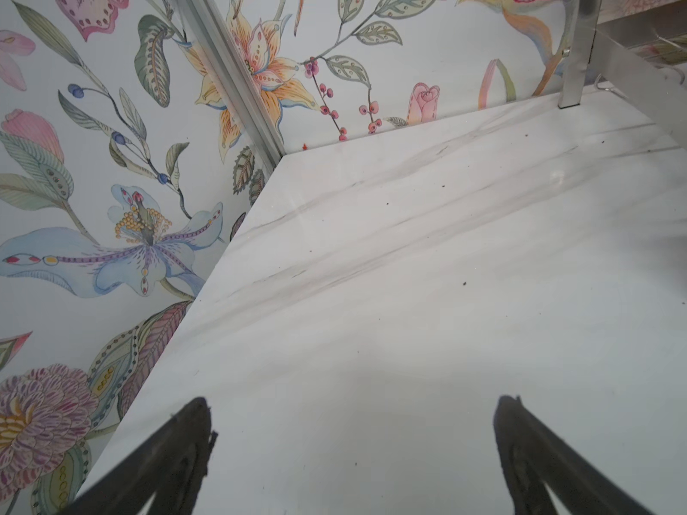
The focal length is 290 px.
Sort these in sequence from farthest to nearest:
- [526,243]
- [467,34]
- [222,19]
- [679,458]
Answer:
[222,19], [467,34], [526,243], [679,458]

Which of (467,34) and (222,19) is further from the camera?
(222,19)

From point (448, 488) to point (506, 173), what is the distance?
26.5cm

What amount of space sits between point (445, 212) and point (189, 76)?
1.291 ft

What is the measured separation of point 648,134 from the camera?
0.847ft

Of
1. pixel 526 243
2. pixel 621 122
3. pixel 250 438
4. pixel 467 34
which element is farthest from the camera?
pixel 467 34

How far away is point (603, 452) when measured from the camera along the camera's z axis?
139mm

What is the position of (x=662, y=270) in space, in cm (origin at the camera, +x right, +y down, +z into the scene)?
(20.9, 0.8, 18.2)

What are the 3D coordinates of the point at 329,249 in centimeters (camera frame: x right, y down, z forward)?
(-1.4, -0.8, 30.6)

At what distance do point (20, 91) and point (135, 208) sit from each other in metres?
0.122

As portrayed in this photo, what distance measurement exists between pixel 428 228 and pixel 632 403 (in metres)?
0.177

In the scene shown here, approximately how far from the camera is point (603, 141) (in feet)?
0.896

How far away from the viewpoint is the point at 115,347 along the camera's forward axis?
0.312 meters

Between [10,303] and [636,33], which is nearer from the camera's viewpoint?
[10,303]

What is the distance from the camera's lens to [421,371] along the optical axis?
0.639 feet

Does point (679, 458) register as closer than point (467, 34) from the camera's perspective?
Yes

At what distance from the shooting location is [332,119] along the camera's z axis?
499mm

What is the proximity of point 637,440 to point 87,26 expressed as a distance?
0.534m

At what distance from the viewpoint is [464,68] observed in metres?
0.405

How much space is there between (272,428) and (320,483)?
4.9 cm

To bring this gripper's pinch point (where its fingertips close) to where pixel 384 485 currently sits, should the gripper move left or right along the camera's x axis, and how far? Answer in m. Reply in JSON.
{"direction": "right", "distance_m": 0.021}

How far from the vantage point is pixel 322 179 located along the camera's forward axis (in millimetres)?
408

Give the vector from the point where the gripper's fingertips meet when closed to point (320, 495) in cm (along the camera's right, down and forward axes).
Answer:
(-1.5, 7.9, 7.5)

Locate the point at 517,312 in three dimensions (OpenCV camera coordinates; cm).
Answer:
(12.1, 3.5, 19.7)

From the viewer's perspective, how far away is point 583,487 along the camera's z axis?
0.196 feet

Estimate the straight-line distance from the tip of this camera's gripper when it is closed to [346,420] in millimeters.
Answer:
109

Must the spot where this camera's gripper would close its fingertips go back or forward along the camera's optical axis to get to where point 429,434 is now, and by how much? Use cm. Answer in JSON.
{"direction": "forward", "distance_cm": 7.5}
